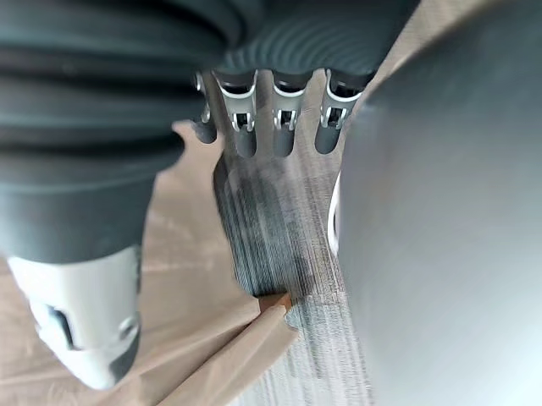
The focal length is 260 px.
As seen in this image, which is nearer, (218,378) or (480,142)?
(480,142)

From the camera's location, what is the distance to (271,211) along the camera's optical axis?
66.8 centimetres

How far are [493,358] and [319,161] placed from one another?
0.595 metres

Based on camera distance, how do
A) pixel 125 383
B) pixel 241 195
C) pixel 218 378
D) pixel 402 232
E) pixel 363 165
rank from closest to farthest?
pixel 402 232, pixel 363 165, pixel 125 383, pixel 218 378, pixel 241 195

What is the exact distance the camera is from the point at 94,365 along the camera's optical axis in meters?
0.074

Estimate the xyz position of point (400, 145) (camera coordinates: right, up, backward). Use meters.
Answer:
(0.048, 0.024, -0.091)

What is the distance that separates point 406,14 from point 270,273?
25.39 inches

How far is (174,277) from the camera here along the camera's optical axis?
0.318 m

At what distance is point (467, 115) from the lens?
0.233 feet

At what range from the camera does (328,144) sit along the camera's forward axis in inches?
6.03

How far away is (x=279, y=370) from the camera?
0.676 metres

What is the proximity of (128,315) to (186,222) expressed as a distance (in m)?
0.302

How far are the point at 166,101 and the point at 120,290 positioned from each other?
5.0 cm

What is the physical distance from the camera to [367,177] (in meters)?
0.107

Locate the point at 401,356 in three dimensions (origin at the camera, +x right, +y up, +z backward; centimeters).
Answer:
(4.5, -4.7, -8.3)

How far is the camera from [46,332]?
6.6cm

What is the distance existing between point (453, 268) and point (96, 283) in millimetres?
93

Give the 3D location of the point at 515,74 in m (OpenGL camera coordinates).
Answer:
(0.062, 0.034, -0.061)

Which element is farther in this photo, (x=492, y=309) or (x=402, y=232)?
(x=402, y=232)

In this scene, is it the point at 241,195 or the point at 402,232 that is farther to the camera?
the point at 241,195

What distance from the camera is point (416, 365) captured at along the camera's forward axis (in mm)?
78

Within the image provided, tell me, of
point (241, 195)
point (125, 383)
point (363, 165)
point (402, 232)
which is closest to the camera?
point (402, 232)

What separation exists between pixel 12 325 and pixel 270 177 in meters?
0.549
